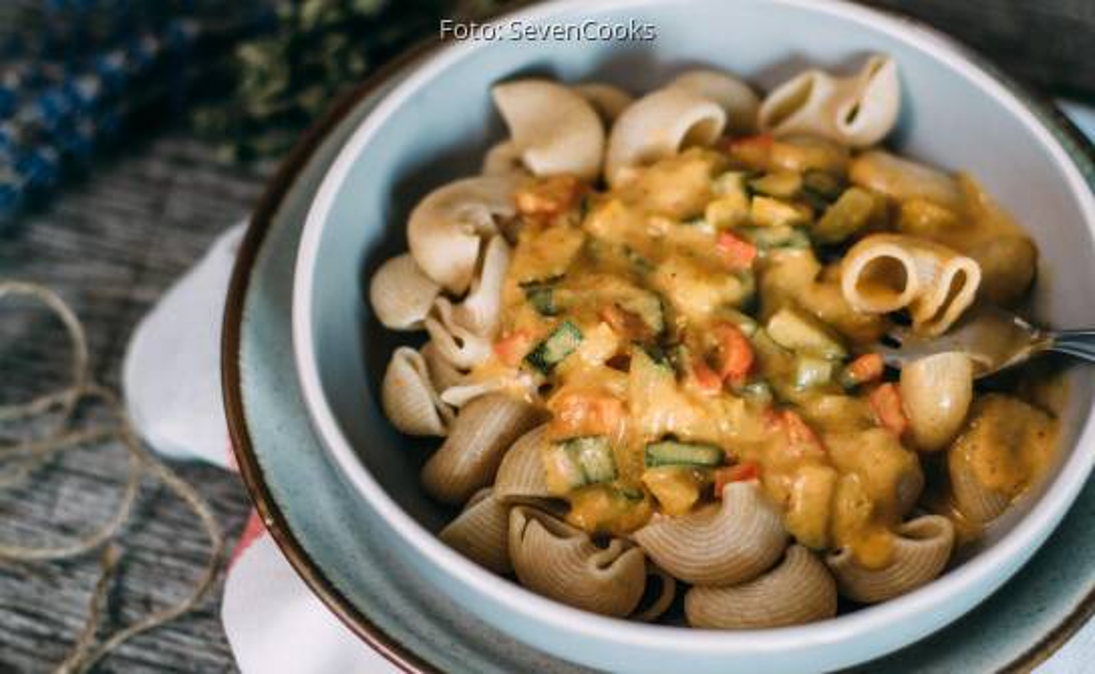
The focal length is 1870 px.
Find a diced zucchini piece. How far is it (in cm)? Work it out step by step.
Pixel: (804, 334)
Edge pixels: (769, 318), (846, 353)
Apparent span = sqrt((846 - 769)^2 + (353 - 318)^2) = 85 px
Real span ≈ 1.8 cm
Distance = focal length * real span / apparent span = 1870 * 1.8 / 85 = 39.6 cm
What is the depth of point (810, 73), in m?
0.446
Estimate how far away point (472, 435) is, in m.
0.402
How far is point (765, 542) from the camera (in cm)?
38.2
